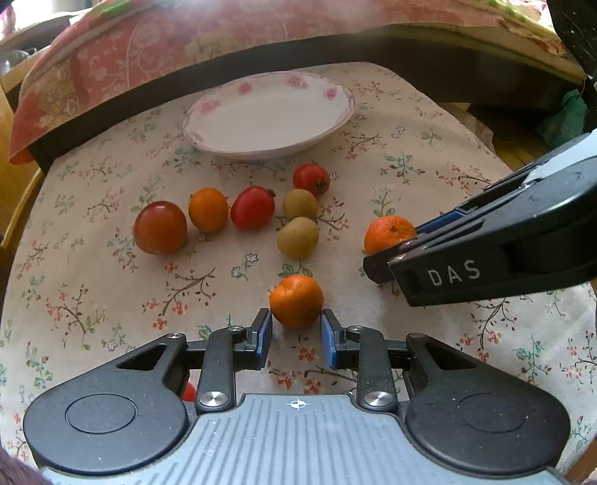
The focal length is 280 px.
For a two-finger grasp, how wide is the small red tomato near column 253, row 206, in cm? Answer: 2.9
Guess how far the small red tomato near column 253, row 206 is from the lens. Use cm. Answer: 19.9
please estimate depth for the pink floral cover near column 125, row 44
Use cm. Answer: 26.4
